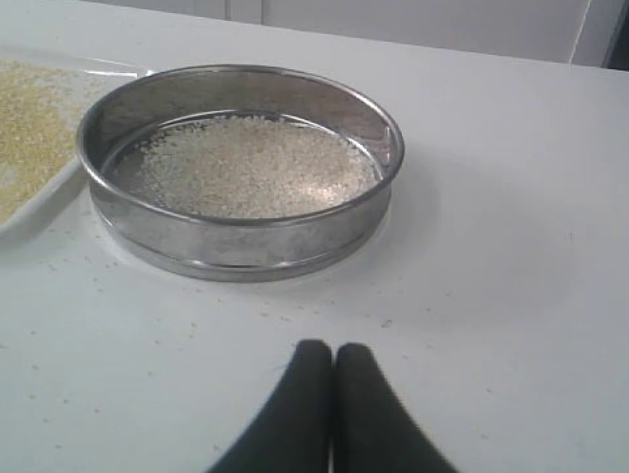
Looking through the camera, pixel (218, 252) is about 354 millimetres away.
Of pixel (424, 34) and the sieve at pixel (232, 239), the lower depth value goes to the sieve at pixel (232, 239).
In camera coordinates, pixel (582, 203) has a depth of 464 millimetres.
